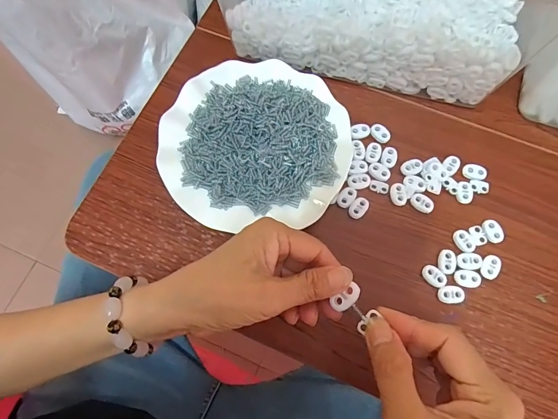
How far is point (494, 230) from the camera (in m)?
0.330
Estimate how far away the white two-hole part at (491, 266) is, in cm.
32.3
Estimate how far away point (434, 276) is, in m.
0.319
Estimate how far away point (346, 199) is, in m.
0.342
